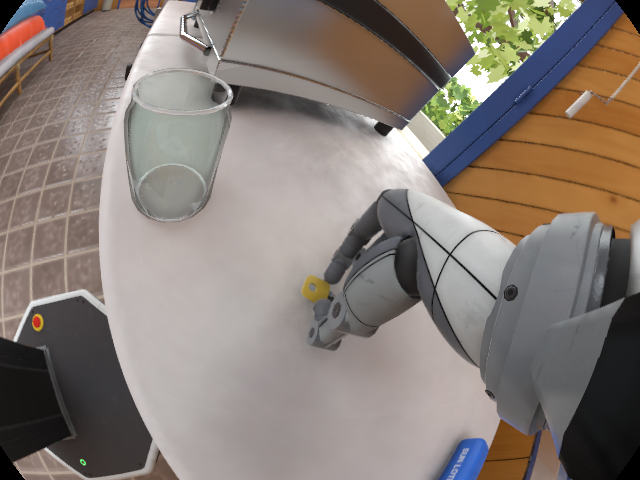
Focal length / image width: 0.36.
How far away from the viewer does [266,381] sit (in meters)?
0.14

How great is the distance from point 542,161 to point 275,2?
72.1cm

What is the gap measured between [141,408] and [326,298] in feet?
0.55

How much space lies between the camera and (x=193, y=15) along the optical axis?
1.161ft

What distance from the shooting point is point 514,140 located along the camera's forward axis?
45.1cm

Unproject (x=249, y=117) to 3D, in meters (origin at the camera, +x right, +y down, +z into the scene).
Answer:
(-0.105, -0.183, 0.297)

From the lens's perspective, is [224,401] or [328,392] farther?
[328,392]

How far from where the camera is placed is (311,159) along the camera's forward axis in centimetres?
31.6

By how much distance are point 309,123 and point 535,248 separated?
405mm

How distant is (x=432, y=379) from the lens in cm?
22.3

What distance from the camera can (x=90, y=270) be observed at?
571mm

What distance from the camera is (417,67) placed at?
34.2 cm

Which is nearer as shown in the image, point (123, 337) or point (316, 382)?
point (123, 337)

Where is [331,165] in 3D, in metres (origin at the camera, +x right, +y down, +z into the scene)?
(0.017, -0.113, 0.335)

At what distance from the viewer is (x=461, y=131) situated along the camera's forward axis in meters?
0.56

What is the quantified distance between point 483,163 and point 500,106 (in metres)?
0.19

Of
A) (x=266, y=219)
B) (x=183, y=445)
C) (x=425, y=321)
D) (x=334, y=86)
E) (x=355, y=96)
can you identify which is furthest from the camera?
(x=355, y=96)

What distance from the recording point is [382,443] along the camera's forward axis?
0.15m

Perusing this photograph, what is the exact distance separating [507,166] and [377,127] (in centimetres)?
40.9

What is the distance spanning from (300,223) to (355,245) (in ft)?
0.27

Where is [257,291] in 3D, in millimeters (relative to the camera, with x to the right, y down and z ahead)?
(-51, 42, 180)

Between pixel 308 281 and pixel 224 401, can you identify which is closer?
pixel 224 401

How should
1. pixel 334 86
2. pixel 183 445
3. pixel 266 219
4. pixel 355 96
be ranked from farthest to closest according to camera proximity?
pixel 355 96, pixel 334 86, pixel 266 219, pixel 183 445
